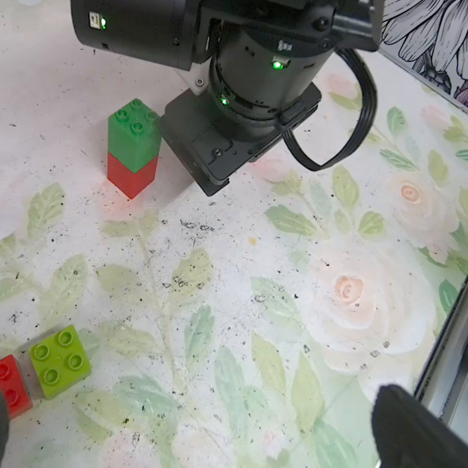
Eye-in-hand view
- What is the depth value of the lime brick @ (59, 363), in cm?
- It's 24.3 centimetres away.
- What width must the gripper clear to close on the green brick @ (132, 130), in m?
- 0.046 metres or so.
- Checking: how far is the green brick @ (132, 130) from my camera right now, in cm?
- The depth is 28.8 centimetres.
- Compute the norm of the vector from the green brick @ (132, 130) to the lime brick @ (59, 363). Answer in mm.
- Just about 159 millimetres.
